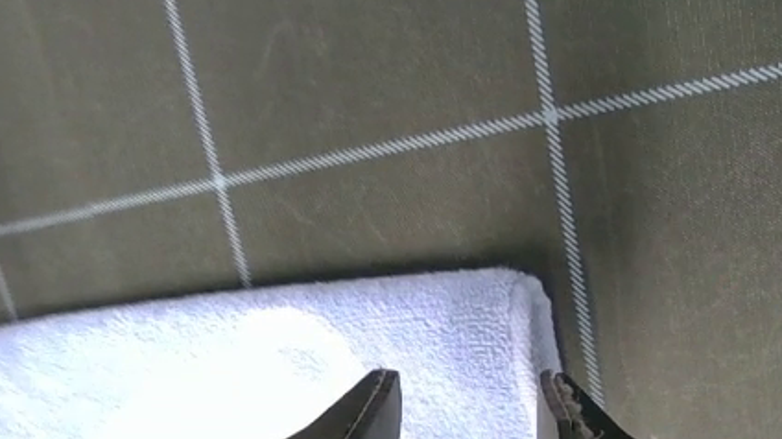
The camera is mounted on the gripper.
Work out how far left or right the towel at pixel <126, 406> is from the claw.
A: left: 119 millimeters
B: right: 119 millimeters
A
From the tips of the fingers, how far forward along the approach axis is the towel at pixel <126, 406>?
A: 49 millimeters
B: 24 millimeters
C: 101 millimeters
D: 12 millimeters
A
